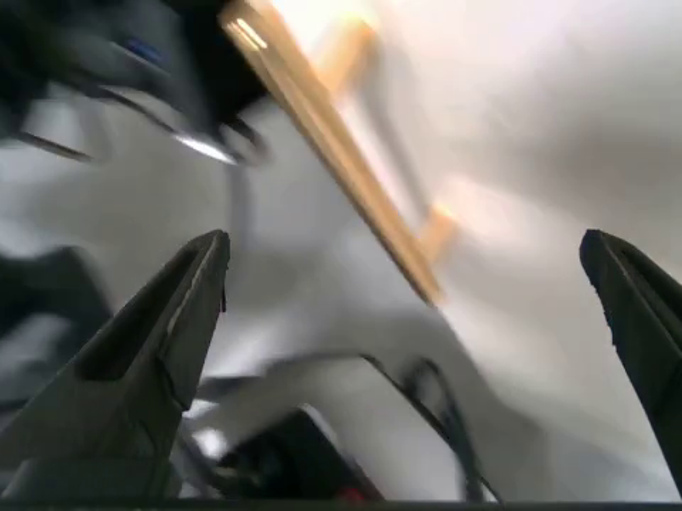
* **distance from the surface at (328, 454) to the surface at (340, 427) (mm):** 42
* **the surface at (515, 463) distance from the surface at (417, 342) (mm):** 248
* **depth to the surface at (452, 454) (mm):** 663
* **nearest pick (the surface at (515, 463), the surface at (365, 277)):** surface at (515, 463)
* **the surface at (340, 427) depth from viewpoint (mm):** 724
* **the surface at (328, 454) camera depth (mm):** 712
